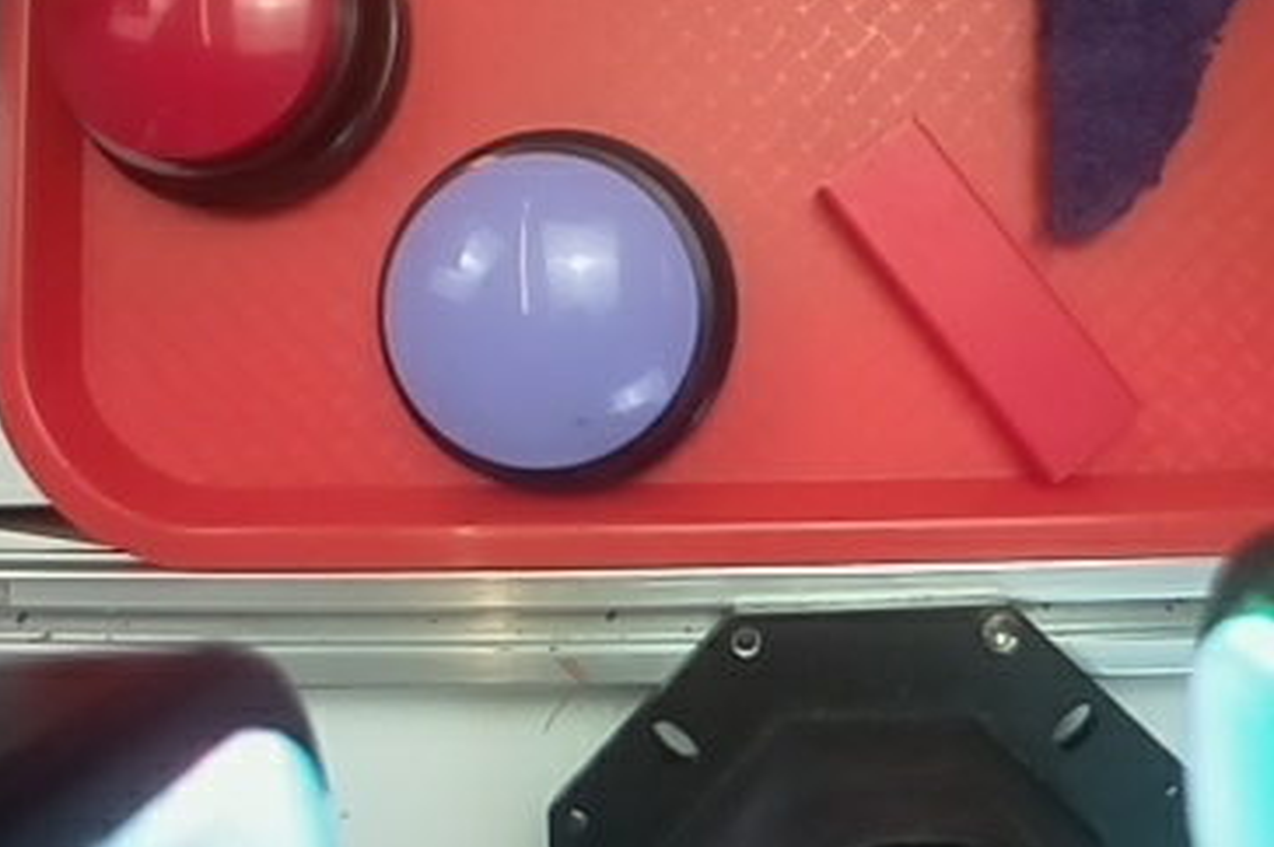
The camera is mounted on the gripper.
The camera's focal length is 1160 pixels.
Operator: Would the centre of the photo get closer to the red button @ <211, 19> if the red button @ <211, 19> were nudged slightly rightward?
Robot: yes
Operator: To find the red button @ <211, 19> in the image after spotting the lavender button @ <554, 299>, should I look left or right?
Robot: left
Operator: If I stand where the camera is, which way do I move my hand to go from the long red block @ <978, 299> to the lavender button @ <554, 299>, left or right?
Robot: left
